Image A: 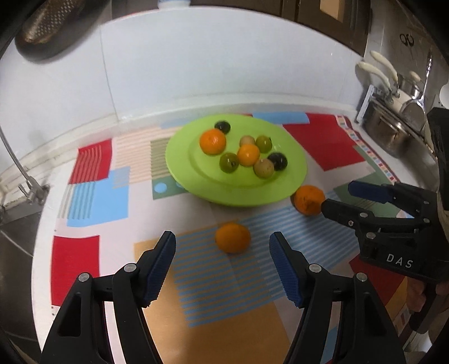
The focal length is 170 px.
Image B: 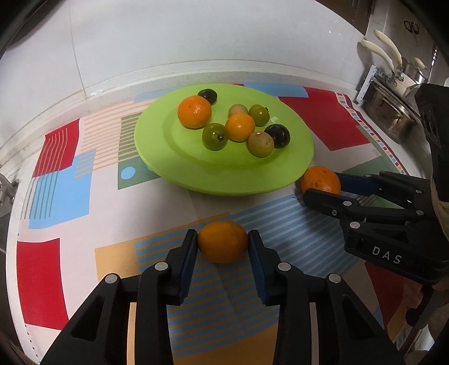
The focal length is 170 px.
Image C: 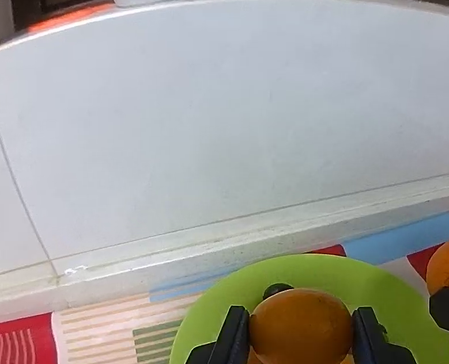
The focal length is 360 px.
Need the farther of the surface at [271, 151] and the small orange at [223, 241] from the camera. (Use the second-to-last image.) the surface at [271, 151]
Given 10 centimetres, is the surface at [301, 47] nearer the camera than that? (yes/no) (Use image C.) no
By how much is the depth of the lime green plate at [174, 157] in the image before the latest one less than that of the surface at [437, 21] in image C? 9.1 centimetres
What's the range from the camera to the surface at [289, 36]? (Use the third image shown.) around 24.4 centimetres
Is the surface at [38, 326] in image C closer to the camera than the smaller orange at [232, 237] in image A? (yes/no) no
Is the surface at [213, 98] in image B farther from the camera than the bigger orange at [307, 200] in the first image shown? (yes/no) yes
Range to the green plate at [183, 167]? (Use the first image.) around 23.1 centimetres
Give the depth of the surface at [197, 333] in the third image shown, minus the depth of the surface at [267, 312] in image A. 12.7 centimetres
